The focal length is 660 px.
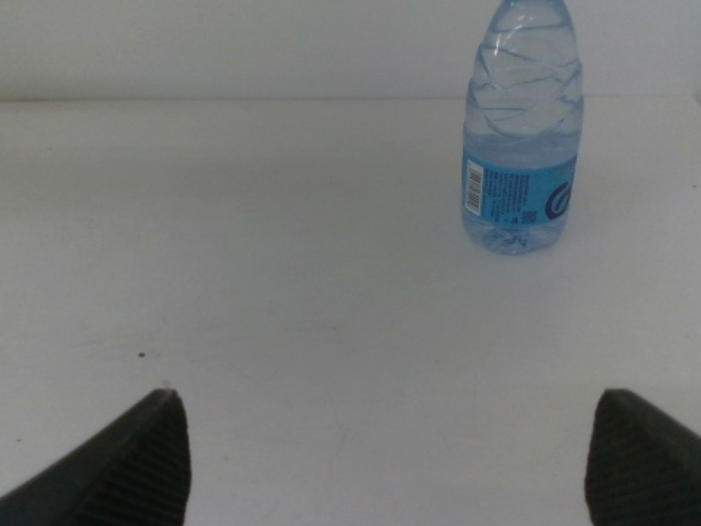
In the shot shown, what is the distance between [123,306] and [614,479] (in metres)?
0.33

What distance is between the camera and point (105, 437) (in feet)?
0.32

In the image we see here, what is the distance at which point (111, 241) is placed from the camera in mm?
439

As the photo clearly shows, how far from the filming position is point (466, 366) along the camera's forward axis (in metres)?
0.34

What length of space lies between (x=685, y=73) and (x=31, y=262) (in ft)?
1.78

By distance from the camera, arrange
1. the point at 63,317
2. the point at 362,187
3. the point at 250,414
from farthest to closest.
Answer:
the point at 362,187, the point at 63,317, the point at 250,414

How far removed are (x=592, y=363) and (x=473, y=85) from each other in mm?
161

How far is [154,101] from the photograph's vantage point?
0.63 metres

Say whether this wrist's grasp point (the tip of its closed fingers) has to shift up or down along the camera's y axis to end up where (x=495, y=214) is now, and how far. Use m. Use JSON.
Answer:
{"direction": "up", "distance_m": 0.060}

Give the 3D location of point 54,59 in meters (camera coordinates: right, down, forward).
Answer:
(-0.283, -0.195, 0.637)

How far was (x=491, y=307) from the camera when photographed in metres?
0.37

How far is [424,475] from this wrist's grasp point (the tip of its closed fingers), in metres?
0.18

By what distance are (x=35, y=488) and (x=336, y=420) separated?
0.23 metres

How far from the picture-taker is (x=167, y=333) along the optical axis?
36.3 centimetres

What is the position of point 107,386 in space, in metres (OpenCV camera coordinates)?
(-0.122, 0.062, 0.334)

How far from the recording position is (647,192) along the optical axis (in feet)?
1.50

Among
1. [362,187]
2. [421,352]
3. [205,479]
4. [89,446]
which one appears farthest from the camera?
[362,187]

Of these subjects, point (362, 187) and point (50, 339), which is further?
point (362, 187)

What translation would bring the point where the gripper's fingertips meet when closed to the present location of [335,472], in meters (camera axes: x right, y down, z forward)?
(-0.014, 0.060, 0.169)

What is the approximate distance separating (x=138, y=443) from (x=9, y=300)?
34.4 centimetres

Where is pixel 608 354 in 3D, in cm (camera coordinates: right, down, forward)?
(13.1, 4.6, 33.7)

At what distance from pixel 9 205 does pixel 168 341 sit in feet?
0.70

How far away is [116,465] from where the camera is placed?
89 mm

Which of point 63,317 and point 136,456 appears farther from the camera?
point 63,317

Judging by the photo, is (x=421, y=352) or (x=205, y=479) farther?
(x=421, y=352)

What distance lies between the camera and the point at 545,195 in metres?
0.37

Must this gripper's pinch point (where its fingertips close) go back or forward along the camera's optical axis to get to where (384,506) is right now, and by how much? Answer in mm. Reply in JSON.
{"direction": "forward", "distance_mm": 155}
